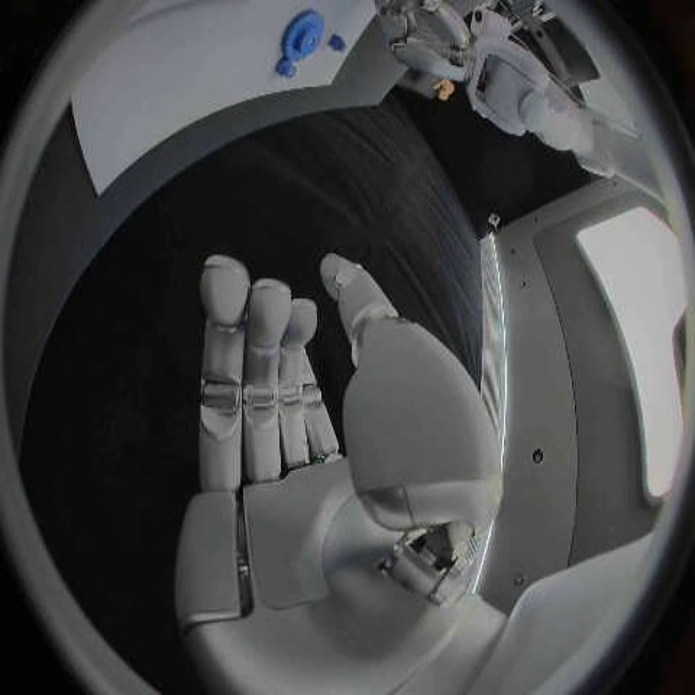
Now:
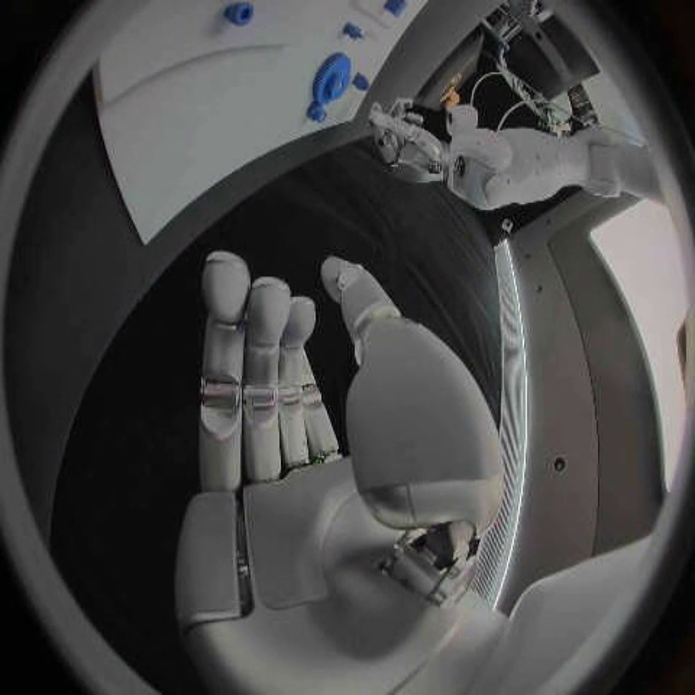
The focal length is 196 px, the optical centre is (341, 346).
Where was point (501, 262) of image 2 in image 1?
[486, 256]
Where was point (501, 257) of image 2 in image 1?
[486, 250]
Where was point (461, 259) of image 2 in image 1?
[445, 248]
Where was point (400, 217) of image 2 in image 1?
[384, 200]
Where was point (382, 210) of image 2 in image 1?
[366, 191]
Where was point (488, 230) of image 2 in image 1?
[475, 223]
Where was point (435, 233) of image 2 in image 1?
[419, 220]
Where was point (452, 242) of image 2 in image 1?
[437, 230]
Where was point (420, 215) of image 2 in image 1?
[405, 199]
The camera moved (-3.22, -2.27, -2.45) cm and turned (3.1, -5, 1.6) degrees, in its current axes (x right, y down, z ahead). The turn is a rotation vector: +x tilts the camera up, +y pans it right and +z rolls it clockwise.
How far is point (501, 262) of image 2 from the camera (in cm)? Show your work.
Match in image 1: (486, 256)
Lens distortion: too large to triangulate
Depth by eye ≈ 211.2 cm
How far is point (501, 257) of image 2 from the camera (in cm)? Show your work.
Match in image 1: (486, 250)
Lens distortion: too large to triangulate
Depth by eye ≈ 215.0 cm
